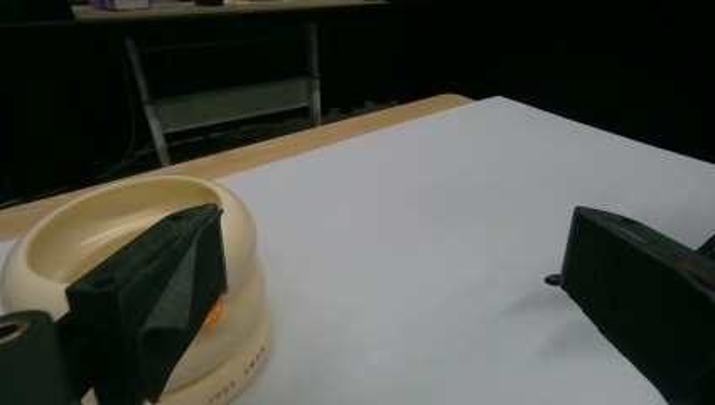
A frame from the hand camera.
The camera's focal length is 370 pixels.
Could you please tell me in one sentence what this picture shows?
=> A gripper's two dark jaws are open above a white-covered table, with a cream-coloured, rounded bowl-like container by the left jaw.
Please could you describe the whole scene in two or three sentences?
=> A table with a light wooden edge is covered by a smooth white surface, and a cream, bowl-like container with tiered sides stands on its left. Two dark gripper jaws reach in from the left and right, and a small dark object is visible beside the right one. The background is mostly black, with a grey metal frame and part of another table at the upper left.
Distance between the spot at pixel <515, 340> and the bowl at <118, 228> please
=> 24.6 centimetres
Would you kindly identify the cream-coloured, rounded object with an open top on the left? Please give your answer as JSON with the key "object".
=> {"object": "bowl-like container"}
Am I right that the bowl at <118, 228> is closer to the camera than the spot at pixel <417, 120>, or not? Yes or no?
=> Yes
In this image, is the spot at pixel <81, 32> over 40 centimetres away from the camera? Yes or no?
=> Yes
